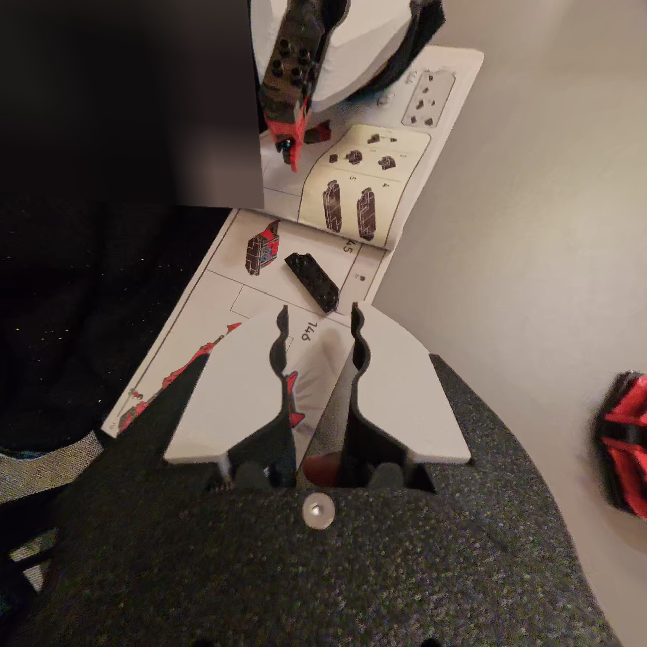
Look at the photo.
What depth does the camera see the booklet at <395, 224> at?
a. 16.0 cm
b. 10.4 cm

a

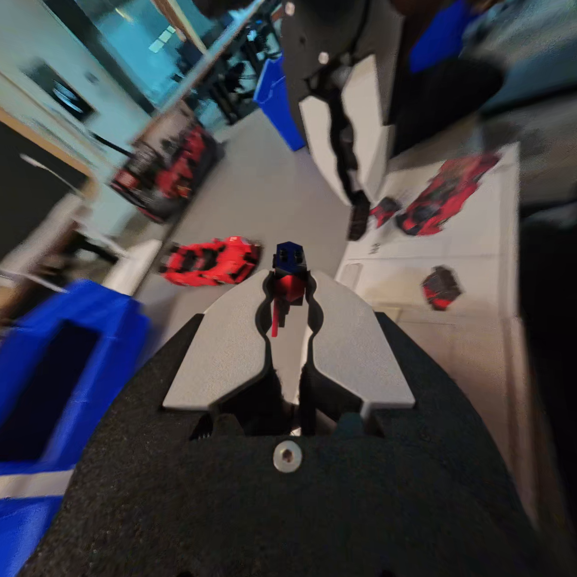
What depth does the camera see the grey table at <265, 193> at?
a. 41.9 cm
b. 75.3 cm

a

